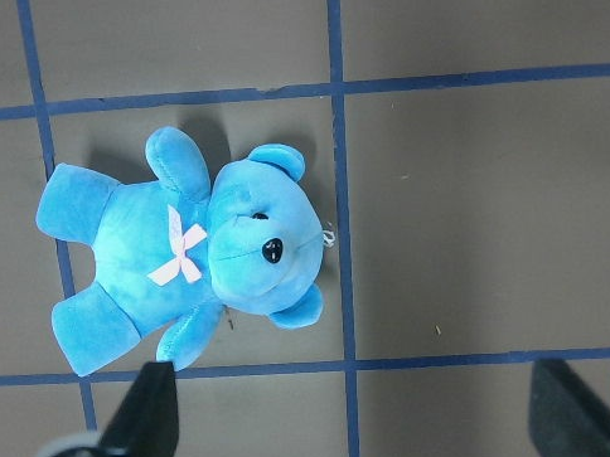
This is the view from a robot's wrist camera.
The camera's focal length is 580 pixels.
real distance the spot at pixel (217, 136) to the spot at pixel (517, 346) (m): 0.303
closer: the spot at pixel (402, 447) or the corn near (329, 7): not in view
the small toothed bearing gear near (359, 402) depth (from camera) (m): small toothed bearing gear not visible
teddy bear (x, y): (187, 251)
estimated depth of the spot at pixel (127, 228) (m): 0.426
